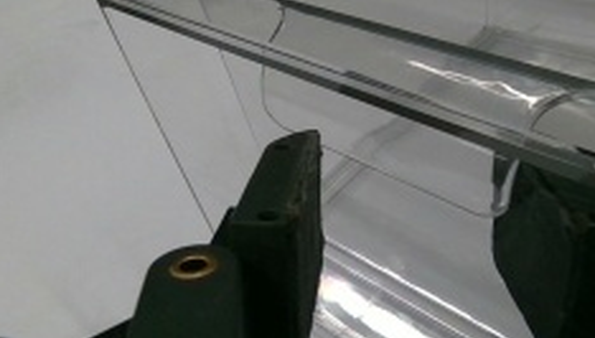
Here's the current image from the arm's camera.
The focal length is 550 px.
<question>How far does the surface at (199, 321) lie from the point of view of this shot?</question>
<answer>2.5 in</answer>
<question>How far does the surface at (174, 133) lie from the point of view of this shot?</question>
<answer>6.4 in</answer>
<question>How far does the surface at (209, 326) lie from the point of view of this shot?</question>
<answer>2.4 in</answer>
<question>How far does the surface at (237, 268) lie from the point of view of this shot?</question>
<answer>2.9 in</answer>
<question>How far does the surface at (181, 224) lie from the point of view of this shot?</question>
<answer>9.4 in</answer>
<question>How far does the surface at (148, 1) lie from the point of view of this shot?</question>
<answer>5.5 in</answer>
